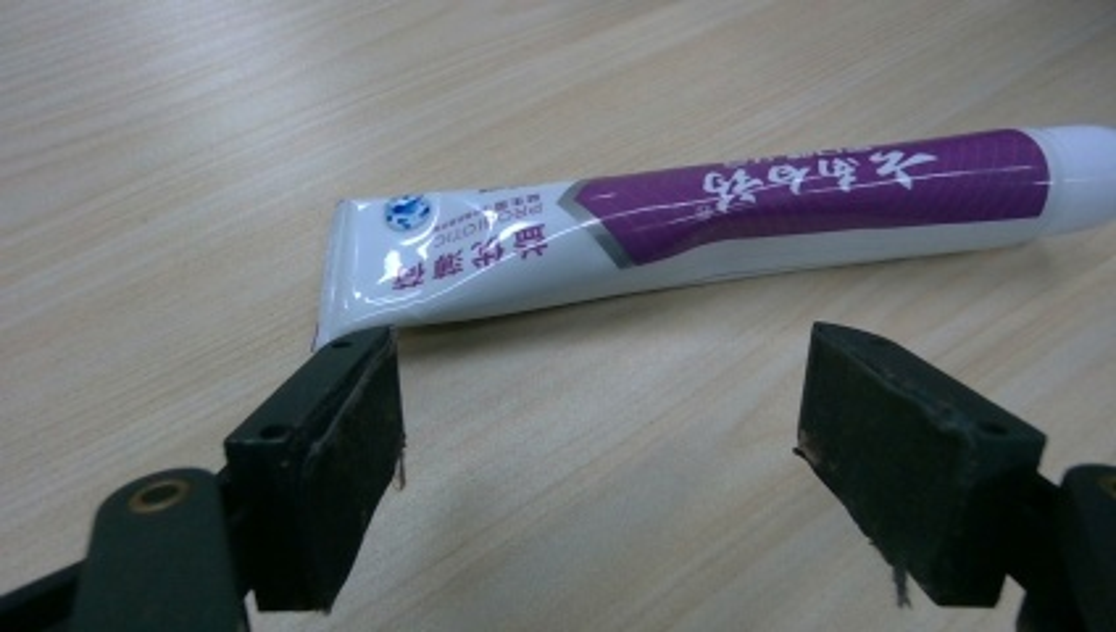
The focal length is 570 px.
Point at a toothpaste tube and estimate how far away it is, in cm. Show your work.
Location: (451, 256)
Opposite edges: (705, 167), (721, 277)
Apparent size = sqrt((721 - 705)**2 + (277 - 167)**2) = 111 px
Real size ~ 2.8 cm
Depth = focal length * real size / apparent size = 570 * 2.8 / 111 = 14.4 cm
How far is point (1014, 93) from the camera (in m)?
0.195
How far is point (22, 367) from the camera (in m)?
0.141
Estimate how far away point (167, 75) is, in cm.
19.9
